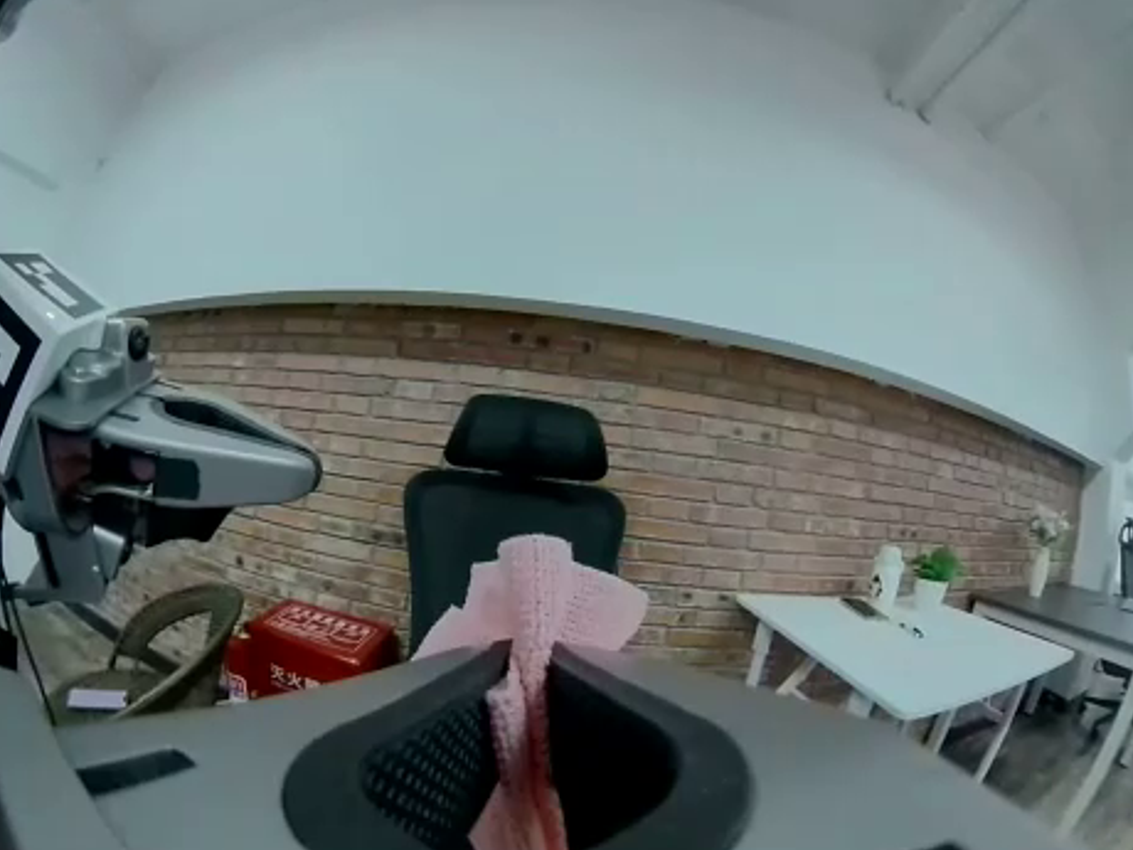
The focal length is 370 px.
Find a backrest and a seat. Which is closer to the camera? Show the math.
Backrest: pixel (511, 452), depth ≈ 86.5 cm
Seat: pixel (215, 604), depth ≈ 69.8 cm
Depths: 69.8 < 86.5
Closer to the camera: seat
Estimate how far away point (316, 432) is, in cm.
108.3
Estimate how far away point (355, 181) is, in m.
0.93
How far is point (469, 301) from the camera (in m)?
0.97
